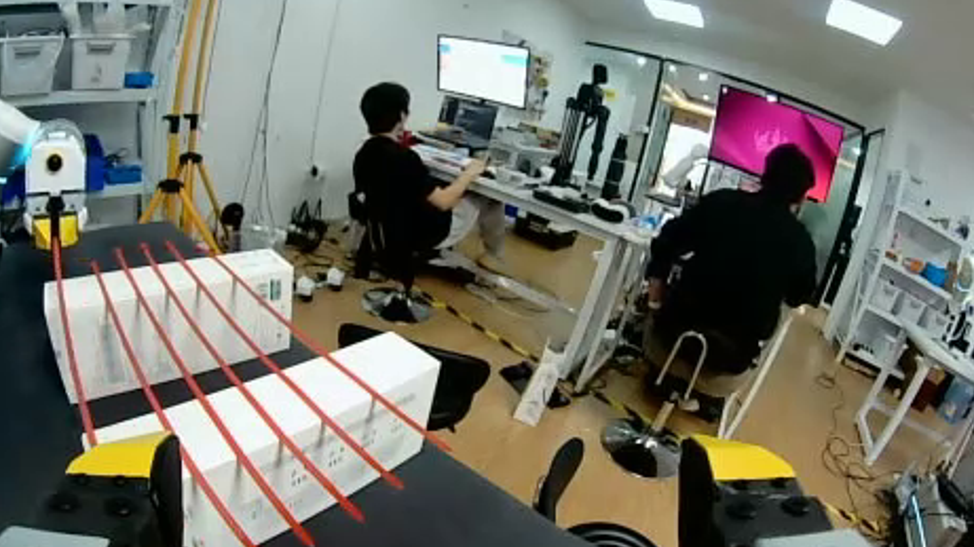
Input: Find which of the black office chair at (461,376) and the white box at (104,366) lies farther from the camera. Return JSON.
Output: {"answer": "black office chair"}
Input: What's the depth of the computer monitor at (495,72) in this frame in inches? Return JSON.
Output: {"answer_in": 92.1}
